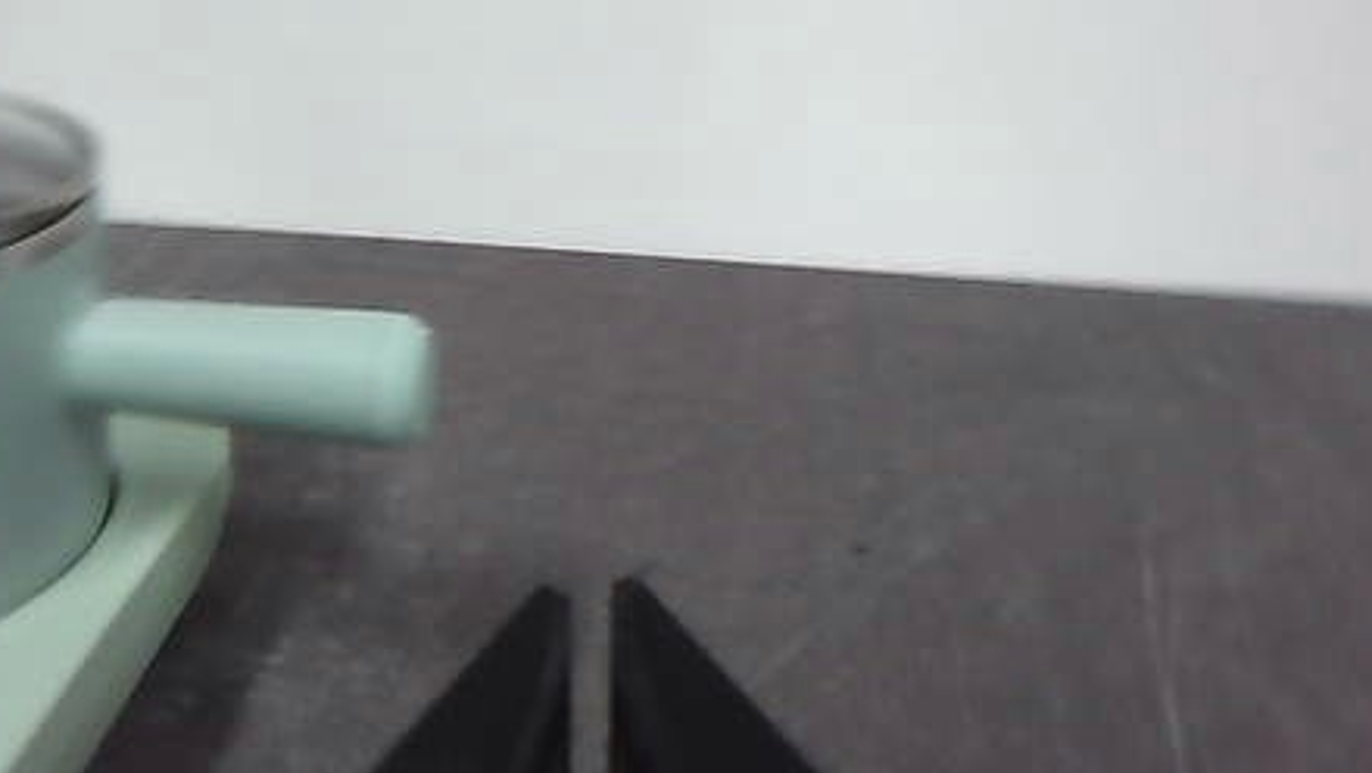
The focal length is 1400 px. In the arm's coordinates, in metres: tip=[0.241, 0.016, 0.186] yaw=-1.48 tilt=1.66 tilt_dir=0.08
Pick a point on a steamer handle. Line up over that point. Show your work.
Steamer handle: pixel (247, 369)
Going straight down, the gripper lands: below the image
Gap right in the image ≈ -0.076 m
Gap up in the image ≈ 0.190 m
Image right, in the arm's axes = (cos(yaw), sin(yaw)) = (cos(-1.48), sin(-1.48)) = (0.091, -0.996)
Image up, in the arm's axes = (-sin(yaw), cos(yaw)) = (0.996, 0.091)
Move = gap right × image right + gap up × image up = -0.076 × (0.091, -0.996) + 0.190 × (0.996, 0.091) = (0.182, 0.093) m
New position = tip + move = (0.241, 0.016) + (0.182, 0.093) = (0.423, 0.109) m
Distance to move = √(0.182² + 0.093²) = 0.204 m
Lined up already (within 0.02 m)? 0.204 ≥ 0.02, so no
